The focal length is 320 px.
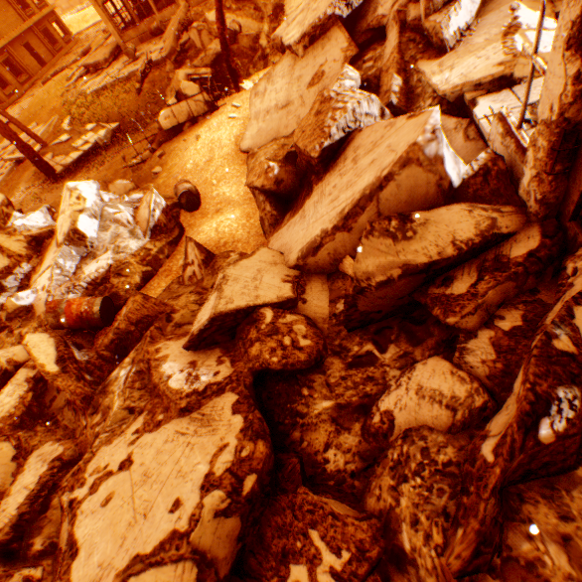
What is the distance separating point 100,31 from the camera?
1446 inches

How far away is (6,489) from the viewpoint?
3.64m

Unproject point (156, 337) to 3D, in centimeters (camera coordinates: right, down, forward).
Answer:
(-191, 66, 456)

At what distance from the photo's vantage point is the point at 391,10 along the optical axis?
6750mm

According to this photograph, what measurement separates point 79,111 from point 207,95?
38.9 ft

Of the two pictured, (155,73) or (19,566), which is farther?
(155,73)

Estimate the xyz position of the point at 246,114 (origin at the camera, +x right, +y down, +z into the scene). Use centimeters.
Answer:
(-132, -532, 979)

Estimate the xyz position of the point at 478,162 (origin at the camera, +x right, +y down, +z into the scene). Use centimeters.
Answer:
(211, -144, 356)

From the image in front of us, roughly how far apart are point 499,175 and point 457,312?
1.84 meters

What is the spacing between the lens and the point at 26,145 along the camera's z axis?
525 inches

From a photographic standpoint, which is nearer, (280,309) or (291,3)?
(280,309)

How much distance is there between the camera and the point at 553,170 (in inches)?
103

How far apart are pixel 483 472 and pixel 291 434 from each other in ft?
6.07

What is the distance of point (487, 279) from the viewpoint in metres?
2.92

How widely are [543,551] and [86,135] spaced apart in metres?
19.6

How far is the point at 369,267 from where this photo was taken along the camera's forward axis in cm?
305

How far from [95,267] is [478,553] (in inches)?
275

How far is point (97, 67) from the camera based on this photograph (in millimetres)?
21004

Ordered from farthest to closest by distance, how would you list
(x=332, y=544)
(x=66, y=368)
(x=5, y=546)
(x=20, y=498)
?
(x=66, y=368), (x=20, y=498), (x=5, y=546), (x=332, y=544)

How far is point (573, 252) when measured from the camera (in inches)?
103

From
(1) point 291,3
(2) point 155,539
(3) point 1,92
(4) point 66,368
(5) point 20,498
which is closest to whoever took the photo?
(2) point 155,539

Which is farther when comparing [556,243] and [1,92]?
[1,92]

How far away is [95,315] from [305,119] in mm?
4865
